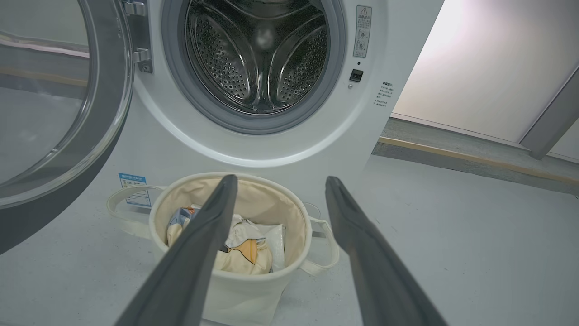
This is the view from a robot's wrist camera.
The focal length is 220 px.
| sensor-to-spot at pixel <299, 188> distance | 23.0 inches |
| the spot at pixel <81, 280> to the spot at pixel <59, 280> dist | 1.8 inches |
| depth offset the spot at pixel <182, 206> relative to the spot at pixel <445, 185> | -26.9 inches |
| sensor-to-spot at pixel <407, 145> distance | 50.9 inches |
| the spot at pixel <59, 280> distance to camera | 18.0 inches |
